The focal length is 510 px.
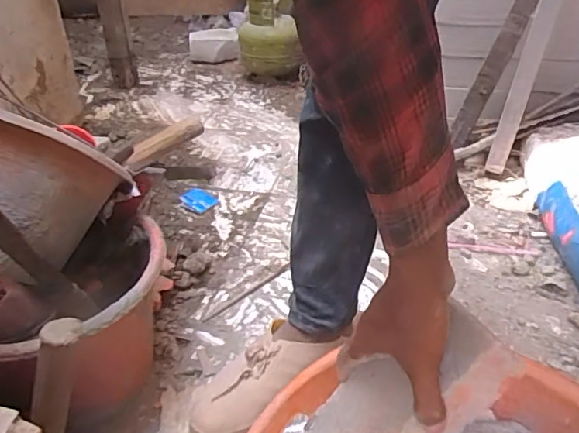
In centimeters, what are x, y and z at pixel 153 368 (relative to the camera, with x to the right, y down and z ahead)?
(-19.7, 21.5, 75.3)

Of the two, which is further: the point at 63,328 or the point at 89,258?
the point at 89,258

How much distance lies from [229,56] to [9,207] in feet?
5.50

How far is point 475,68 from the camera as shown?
1092 mm

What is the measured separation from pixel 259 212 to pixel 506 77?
1.969 ft

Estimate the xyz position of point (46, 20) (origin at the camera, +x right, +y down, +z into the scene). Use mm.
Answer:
(-653, -526, 1299)

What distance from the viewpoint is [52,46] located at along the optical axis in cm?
132.8

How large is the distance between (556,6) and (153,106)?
1.22 m

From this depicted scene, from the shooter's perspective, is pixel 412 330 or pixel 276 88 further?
pixel 276 88

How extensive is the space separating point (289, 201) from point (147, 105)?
854mm

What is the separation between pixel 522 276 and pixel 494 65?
1.533 ft

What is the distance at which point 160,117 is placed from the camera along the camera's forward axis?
162.1 centimetres

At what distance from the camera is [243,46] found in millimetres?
1745

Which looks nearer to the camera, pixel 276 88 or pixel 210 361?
pixel 210 361

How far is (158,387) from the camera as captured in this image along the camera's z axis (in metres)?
0.73

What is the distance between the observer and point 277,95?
5.610ft

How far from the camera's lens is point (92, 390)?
0.67 meters

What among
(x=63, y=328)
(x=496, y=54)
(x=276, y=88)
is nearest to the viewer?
(x=63, y=328)

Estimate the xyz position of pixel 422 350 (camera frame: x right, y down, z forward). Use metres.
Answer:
(0.101, 0.100, 0.406)

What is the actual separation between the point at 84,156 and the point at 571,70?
945mm

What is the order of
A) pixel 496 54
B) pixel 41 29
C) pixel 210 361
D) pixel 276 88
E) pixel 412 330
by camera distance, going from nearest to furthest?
1. pixel 412 330
2. pixel 210 361
3. pixel 496 54
4. pixel 41 29
5. pixel 276 88

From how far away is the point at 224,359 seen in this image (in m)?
0.77

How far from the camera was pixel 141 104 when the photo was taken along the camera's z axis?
1.74 meters
